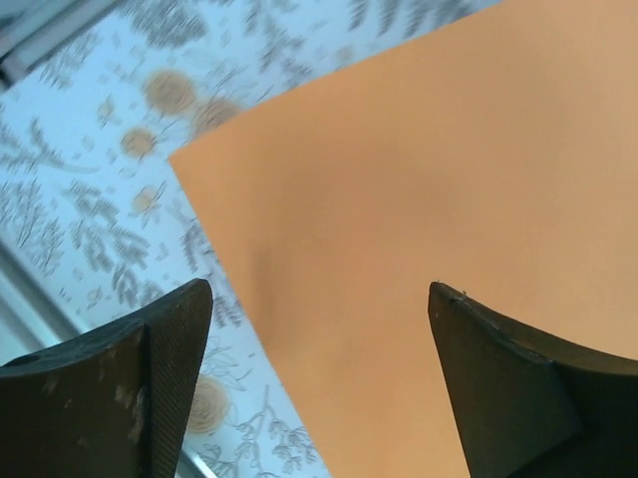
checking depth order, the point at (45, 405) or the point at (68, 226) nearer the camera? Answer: The point at (45, 405).
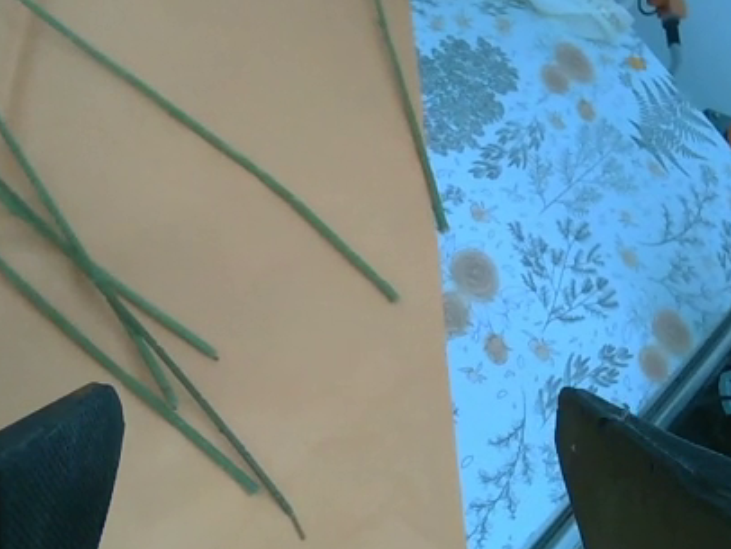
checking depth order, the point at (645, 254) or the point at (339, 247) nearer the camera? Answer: The point at (339, 247).
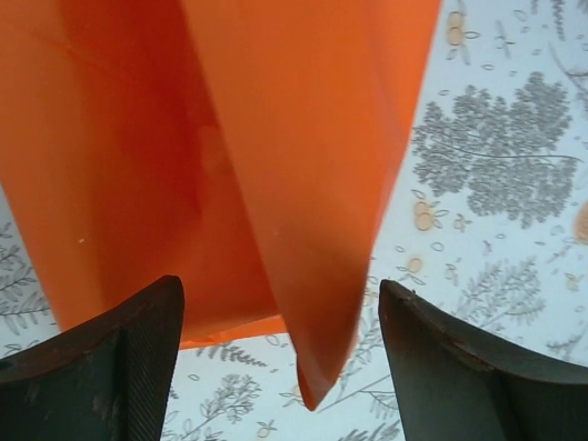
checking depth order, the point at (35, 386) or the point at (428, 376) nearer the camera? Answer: The point at (35, 386).
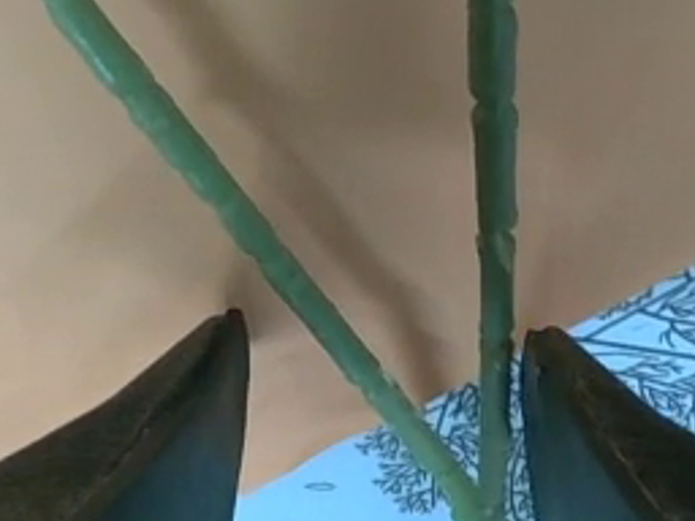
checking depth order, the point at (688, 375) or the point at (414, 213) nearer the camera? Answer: The point at (414, 213).
